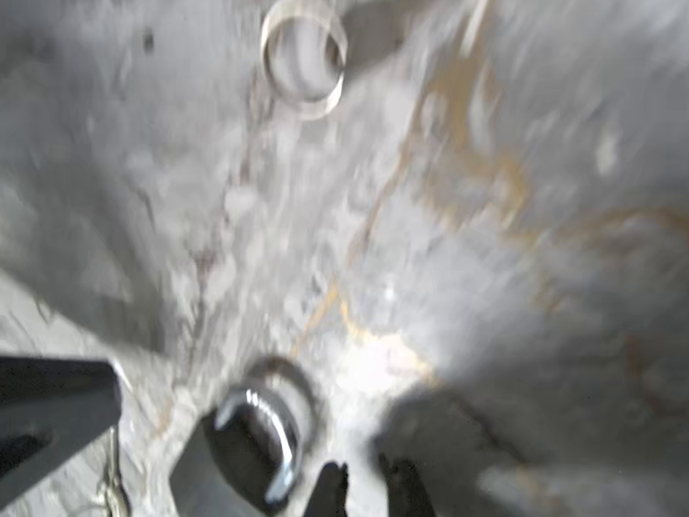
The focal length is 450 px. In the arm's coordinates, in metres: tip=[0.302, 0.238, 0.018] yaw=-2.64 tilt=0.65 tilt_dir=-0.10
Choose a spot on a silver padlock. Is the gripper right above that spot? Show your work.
Silver padlock: pixel (236, 470)
Spot straight below the gripper: (382, 463)
Gap right in the image ≈ -0.037 m
Gap up in the image ≈ -0.009 m
Image right, in the arm's axes = (cos(yaw), sin(yaw)) = (cos(-2.64), sin(-2.64)) = (-0.877, -0.481)
Image up, in the arm's axes = (-sin(yaw), cos(yaw)) = (0.481, -0.877)
Move = gap right × image right + gap up × image up = -0.037 × (-0.877, -0.481) + (-0.009) × (0.481, -0.877) = (0.028, 0.026) m
New position = tip + move = (0.302, 0.238) + (0.028, 0.026) = (0.330, 0.264) m
Distance to move = √(0.028² + 0.026²) = 0.038 m
Lined up (within 0.02 m)? 0.038 ≥ 0.02, so no
